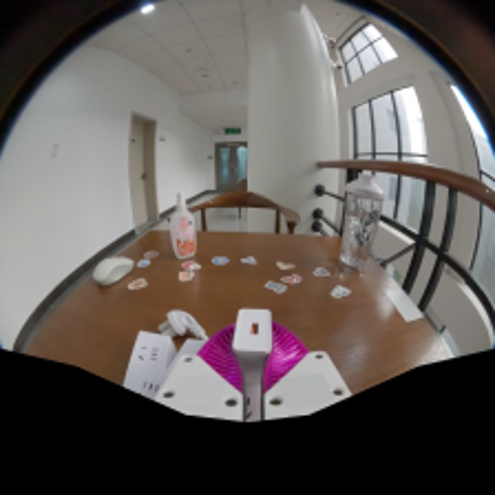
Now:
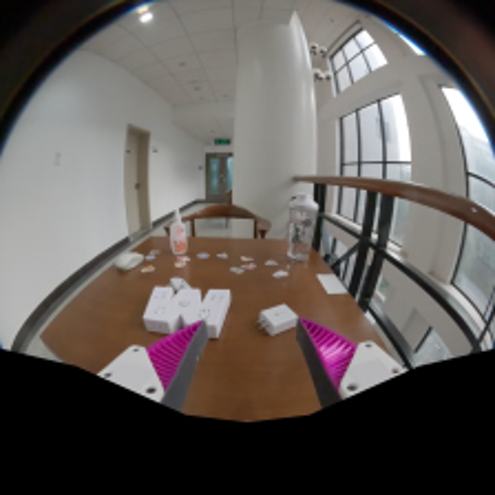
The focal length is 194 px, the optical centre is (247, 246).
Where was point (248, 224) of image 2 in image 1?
[268, 214]
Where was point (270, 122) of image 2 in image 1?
[290, 102]
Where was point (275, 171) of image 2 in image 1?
[296, 155]
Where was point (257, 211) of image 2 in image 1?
[278, 199]
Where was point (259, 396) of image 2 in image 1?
out of view
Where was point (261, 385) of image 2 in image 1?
out of view
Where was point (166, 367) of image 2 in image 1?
on the gripper
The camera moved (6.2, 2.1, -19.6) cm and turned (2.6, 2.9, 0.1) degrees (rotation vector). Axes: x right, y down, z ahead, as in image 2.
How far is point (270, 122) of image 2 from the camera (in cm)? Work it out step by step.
Match in image 1: (290, 102)
Lens distortion: too large to triangulate
Depth ≈ 139.0 cm
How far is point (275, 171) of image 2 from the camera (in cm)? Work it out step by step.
Match in image 1: (296, 155)
Lens distortion: too large to triangulate
Depth ≈ 151.8 cm
